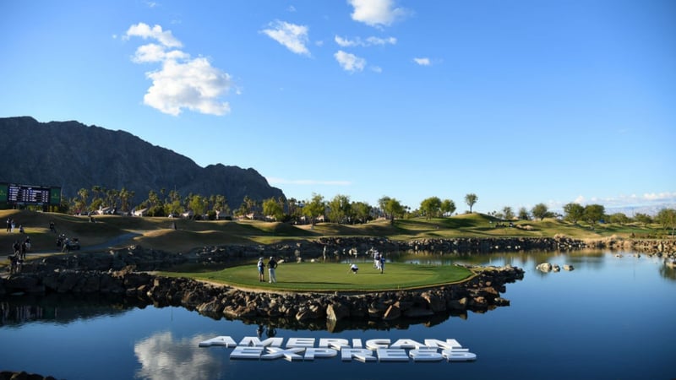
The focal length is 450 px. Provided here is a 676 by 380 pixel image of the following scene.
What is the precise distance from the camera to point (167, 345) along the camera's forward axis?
2258 cm

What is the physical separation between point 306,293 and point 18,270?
101 feet

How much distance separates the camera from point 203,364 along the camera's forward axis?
19.6 meters

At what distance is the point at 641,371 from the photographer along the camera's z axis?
64.5 ft

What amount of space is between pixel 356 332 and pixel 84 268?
3959 centimetres

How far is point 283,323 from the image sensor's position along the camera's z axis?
26844 millimetres

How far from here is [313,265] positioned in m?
47.5

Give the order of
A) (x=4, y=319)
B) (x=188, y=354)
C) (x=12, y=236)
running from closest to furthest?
1. (x=188, y=354)
2. (x=4, y=319)
3. (x=12, y=236)

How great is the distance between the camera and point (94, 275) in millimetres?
41031

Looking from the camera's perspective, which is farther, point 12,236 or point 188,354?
point 12,236

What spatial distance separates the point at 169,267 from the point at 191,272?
7.92 m

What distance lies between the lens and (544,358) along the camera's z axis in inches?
826

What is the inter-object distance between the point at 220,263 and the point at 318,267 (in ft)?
67.1

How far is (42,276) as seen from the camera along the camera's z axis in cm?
4047

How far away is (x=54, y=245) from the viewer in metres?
57.6

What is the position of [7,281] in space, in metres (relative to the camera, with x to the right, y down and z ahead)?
(-28.20, 7.82, 38.19)

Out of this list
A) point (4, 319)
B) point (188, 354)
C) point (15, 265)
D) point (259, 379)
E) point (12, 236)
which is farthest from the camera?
point (12, 236)

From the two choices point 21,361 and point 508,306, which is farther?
point 508,306

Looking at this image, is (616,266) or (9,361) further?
(616,266)

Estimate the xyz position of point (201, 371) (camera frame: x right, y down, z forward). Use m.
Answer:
(-5.69, 7.56, 18.69)

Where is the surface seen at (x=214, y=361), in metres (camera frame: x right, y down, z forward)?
(-5.54, 7.65, 20.03)

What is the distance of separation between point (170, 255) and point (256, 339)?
45937mm

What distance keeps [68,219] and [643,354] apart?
8344cm
